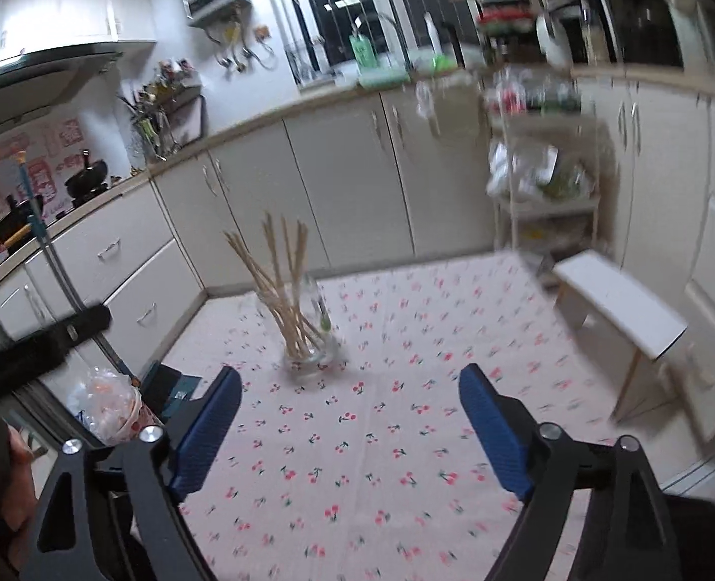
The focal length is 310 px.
| depth of the surface at column 300, row 149 (meters) | 1.089 |
| point-to-point distance the surface at column 359, row 307–the surface at column 368, row 231 (meters) | 0.826 |
| the surface at column 586, row 338 camera range (meters) | 0.762 |
